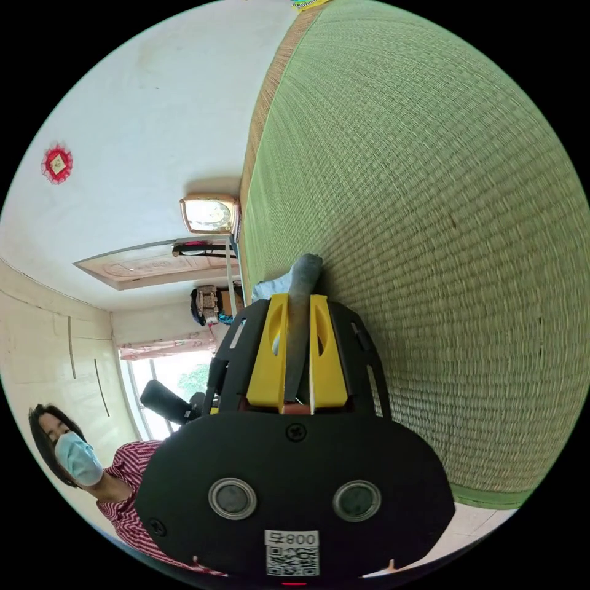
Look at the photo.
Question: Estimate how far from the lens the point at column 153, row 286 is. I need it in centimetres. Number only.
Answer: 221.3

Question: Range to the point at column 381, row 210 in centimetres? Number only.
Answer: 14.7

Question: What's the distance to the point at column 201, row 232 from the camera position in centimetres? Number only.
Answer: 130.6

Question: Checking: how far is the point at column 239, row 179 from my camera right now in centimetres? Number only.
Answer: 97.1

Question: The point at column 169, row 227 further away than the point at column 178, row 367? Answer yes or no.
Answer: No

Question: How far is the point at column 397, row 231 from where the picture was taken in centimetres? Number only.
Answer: 13.5

